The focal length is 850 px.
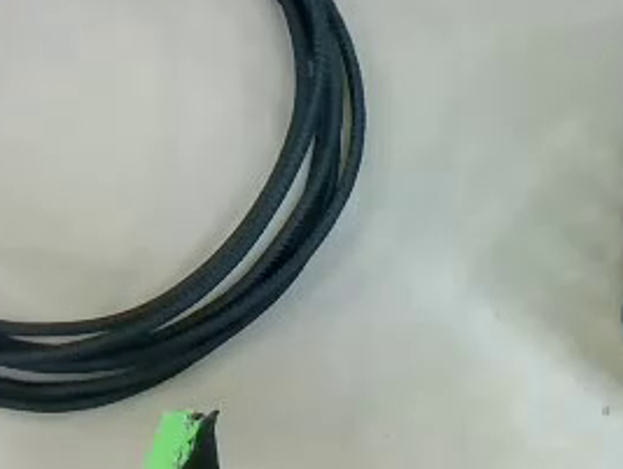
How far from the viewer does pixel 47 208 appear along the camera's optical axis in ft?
0.828

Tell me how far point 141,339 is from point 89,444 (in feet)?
0.124

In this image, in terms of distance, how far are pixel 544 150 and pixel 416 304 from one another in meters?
0.064

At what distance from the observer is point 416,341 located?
0.251 metres

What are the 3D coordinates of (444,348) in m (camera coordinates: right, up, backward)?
(0.040, -0.035, -0.251)

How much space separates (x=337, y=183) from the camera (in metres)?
0.248

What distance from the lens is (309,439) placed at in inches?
9.78

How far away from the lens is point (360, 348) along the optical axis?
0.823 ft

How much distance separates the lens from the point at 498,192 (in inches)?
10.07

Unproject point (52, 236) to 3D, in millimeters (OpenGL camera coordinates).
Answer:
(-80, -1, -252)

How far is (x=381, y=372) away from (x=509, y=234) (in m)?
0.058

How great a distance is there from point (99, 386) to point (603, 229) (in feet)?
0.532

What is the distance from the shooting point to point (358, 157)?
0.246 m

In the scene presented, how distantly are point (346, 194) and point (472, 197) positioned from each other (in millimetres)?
41

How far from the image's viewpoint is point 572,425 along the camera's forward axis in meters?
0.250

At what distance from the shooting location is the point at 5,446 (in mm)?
246

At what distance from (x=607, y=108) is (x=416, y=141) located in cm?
6.5

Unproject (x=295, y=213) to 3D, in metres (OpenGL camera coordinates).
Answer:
(-0.005, 0.006, -0.244)
